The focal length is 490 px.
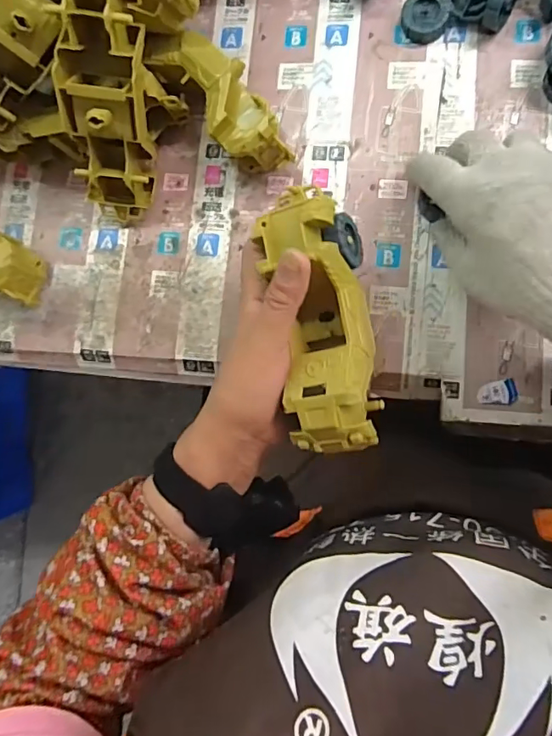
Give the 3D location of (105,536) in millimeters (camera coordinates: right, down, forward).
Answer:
(-103, 101, 327)

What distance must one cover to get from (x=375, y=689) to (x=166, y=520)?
0.155m

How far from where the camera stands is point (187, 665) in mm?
284

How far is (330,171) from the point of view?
1.292 ft

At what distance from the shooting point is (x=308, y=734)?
0.749ft

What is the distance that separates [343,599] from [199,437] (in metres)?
0.127

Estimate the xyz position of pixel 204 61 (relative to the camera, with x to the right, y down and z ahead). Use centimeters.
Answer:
(-5.5, -24.0, 36.2)

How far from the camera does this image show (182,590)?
332 millimetres

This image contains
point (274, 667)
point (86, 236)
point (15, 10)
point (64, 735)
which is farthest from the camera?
point (86, 236)

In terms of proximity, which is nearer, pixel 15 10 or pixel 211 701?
pixel 211 701

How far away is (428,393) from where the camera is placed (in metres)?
0.403

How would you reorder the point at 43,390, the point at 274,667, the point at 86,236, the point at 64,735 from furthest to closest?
the point at 43,390
the point at 86,236
the point at 64,735
the point at 274,667

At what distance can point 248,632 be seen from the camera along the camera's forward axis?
0.280m

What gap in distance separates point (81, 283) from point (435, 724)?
0.406 meters

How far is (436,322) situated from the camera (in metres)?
0.377

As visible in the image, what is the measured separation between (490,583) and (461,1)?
0.429 m

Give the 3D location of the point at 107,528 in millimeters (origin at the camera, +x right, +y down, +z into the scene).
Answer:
(-102, 96, 327)

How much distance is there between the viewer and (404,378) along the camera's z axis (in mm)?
388

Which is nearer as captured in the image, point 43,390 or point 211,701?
point 211,701

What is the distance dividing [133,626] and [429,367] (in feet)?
0.868

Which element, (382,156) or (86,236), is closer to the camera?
(382,156)

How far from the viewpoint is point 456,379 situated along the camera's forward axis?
1.233 feet
